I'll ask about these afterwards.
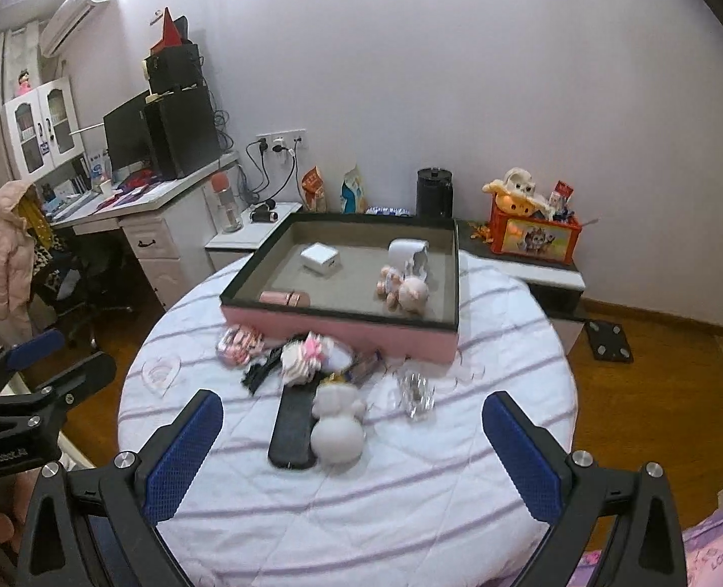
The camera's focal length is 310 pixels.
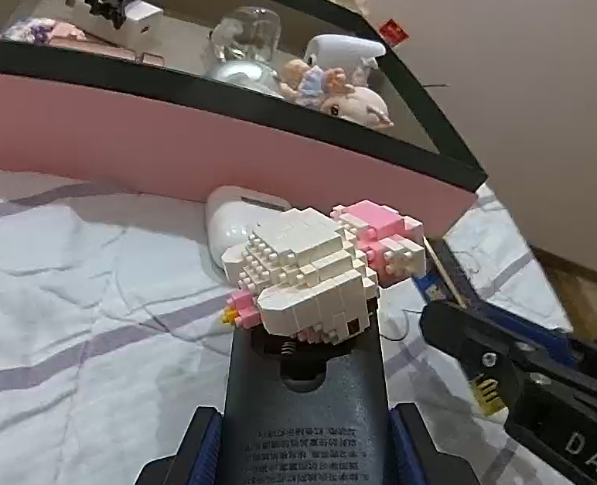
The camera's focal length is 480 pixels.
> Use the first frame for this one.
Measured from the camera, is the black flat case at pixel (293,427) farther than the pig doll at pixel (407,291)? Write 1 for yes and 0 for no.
0
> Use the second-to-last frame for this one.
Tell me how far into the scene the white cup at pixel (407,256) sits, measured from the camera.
Roughly 41.9cm.
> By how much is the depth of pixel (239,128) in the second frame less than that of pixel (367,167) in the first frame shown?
103.9cm.
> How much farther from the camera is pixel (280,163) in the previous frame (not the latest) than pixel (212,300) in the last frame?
111.1cm.
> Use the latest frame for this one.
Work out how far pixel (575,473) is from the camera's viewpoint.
Roughly 9.6cm.
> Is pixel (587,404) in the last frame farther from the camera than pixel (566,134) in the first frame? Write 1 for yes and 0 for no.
0
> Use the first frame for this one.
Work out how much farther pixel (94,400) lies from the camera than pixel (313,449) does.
Roughly 86.2cm.
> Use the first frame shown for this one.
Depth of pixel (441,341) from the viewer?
Roughly 31.3cm.
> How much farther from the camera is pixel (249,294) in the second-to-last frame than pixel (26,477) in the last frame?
31.8cm.
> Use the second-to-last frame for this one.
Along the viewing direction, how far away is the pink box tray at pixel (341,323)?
Roughly 33.0cm.
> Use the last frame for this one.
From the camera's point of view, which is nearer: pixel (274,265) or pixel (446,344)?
Pixel (274,265).
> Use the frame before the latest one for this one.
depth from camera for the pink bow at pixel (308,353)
Roughly 29.9cm.
